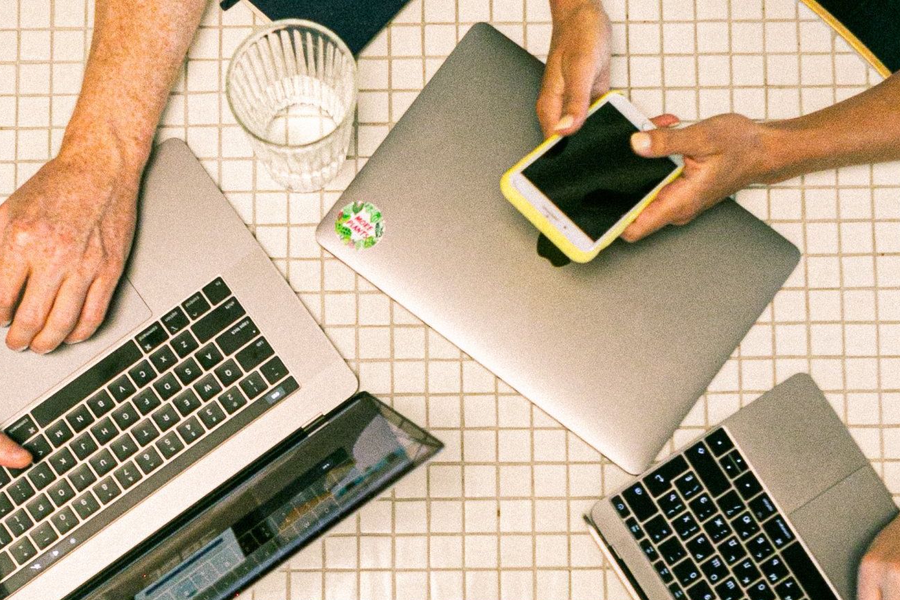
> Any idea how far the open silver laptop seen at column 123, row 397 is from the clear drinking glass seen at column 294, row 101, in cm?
Approximately 22.9cm.
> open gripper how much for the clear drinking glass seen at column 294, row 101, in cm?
Approximately 8.3cm.
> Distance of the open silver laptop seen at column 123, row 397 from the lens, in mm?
Approximately 700mm.
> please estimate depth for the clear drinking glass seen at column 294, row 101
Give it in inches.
Approximately 28.9in.
